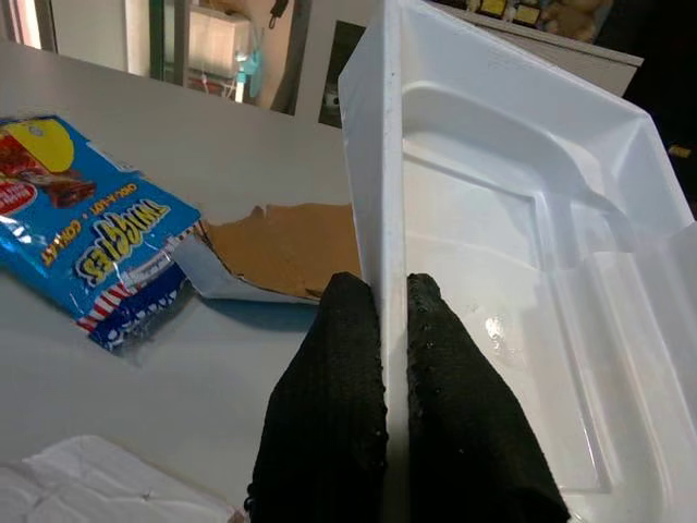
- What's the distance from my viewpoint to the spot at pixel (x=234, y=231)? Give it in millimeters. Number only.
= 300
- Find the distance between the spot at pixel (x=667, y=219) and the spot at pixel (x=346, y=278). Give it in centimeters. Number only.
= 13
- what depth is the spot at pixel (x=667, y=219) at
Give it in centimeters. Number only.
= 15
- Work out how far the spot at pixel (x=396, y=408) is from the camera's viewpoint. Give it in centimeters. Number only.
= 7
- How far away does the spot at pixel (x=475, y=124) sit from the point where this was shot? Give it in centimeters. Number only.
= 15
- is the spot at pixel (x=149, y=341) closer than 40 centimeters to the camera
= Yes.
